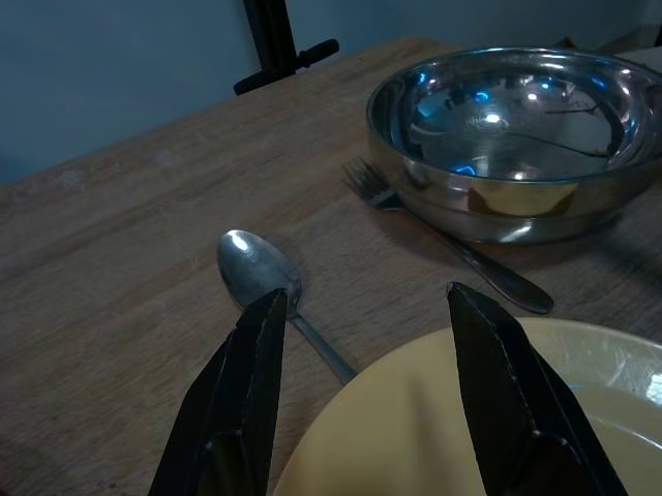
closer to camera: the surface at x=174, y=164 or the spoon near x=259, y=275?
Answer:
The spoon near x=259, y=275
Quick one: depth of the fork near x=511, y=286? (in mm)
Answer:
Approximately 220 millimetres
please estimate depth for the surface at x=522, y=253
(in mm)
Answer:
Approximately 238 millimetres
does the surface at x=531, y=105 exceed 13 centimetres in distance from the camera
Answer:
Yes
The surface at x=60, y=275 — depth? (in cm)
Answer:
Approximately 27.8 centimetres
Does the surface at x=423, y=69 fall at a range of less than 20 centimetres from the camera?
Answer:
No
